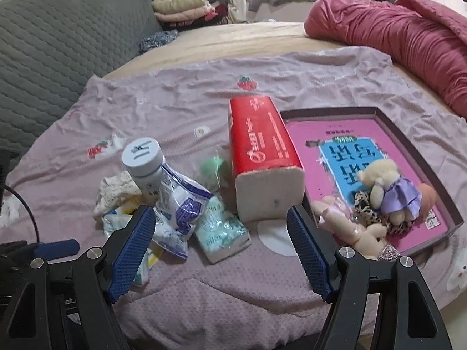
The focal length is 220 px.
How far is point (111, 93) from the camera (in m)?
0.685
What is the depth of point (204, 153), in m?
0.388
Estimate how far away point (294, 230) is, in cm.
10.4
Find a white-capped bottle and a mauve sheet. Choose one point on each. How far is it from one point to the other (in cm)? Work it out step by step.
White-capped bottle: pixel (142, 157), depth ≈ 23.9 cm
Mauve sheet: pixel (241, 307), depth ≈ 18.3 cm
Gap in the image plane ≈ 18.9 cm
Depth gap = 23.9 - 18.3 = 5.6 cm
Total distance = sqrt(gap in the image plane^2 + depth gap^2) = sqrt(18.9^2 + 5.6^2) = 19.7 cm
